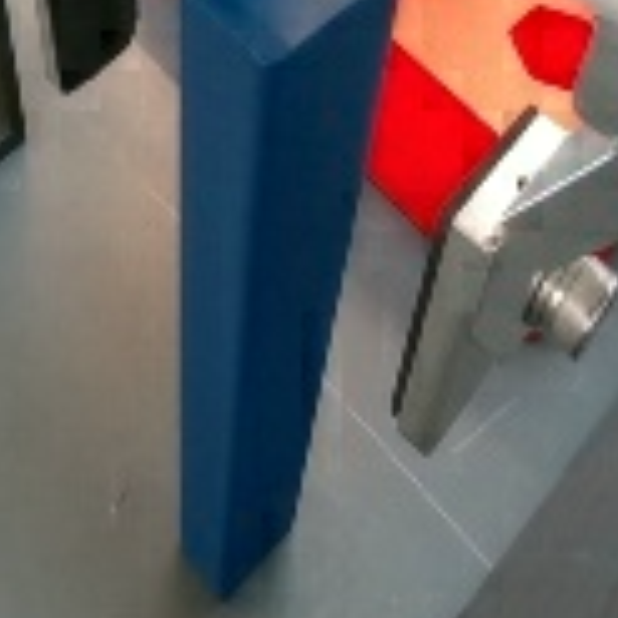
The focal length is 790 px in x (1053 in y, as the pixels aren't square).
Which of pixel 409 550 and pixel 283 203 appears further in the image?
pixel 409 550

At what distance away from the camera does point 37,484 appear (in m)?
0.237

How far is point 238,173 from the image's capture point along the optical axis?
12.7 centimetres

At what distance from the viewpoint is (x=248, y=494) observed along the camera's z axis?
0.650 feet

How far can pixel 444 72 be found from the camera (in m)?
0.272

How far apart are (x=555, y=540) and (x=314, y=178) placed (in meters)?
0.137

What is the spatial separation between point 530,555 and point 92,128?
201 millimetres

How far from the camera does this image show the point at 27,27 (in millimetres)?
335

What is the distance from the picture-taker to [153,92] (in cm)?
32.5

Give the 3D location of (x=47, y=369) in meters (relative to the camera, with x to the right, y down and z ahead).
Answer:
(-0.089, 0.015, 0.257)

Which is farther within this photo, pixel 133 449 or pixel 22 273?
pixel 22 273

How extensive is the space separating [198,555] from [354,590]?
0.048m

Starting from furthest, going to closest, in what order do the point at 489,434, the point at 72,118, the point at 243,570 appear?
the point at 72,118
the point at 489,434
the point at 243,570

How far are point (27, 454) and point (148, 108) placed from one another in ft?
0.418

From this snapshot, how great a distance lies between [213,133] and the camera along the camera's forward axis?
0.416ft

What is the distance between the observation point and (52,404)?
25.1 centimetres

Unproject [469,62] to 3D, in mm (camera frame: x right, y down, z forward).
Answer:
(53, -62, 277)

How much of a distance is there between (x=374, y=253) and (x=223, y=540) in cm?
12.2

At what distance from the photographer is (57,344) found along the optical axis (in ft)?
0.860

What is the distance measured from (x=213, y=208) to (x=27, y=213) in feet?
0.574

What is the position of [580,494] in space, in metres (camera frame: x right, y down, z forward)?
(0.080, 0.042, 0.244)

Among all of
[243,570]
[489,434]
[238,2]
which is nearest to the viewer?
[238,2]

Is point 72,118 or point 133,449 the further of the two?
point 72,118
